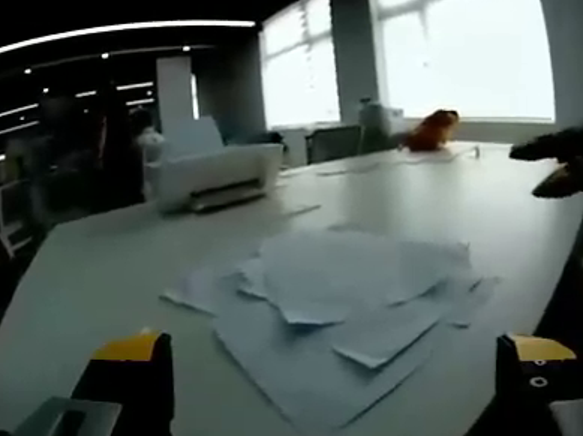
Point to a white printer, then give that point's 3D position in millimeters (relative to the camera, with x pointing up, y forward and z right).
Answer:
(207,170), at (138, 911, -251)

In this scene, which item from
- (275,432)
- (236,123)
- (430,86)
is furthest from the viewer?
(236,123)

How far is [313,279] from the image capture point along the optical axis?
42.2cm

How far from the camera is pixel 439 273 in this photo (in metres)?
0.38

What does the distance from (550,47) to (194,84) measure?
6163 millimetres

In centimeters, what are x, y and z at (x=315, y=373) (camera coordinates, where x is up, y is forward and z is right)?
(-13.7, 25.3, 1.8)

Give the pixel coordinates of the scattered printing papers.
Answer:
(337, 304)

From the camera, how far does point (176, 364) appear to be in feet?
0.91

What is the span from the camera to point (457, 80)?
85.21 inches

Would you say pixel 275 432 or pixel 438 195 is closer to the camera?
pixel 275 432

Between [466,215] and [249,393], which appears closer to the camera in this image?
[249,393]

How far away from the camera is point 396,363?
0.25 m

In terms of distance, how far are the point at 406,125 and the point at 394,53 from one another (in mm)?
741

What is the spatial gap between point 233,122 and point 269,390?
6.10 meters

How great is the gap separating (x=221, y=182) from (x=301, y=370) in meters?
0.78

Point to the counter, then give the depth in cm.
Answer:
(107, 267), 52.5 cm

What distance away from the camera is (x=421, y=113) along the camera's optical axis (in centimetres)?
257.9

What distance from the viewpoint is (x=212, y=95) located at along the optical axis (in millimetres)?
6092

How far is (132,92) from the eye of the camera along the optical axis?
5.12m

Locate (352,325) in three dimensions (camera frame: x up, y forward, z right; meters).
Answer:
(-0.113, 0.312, 0.061)
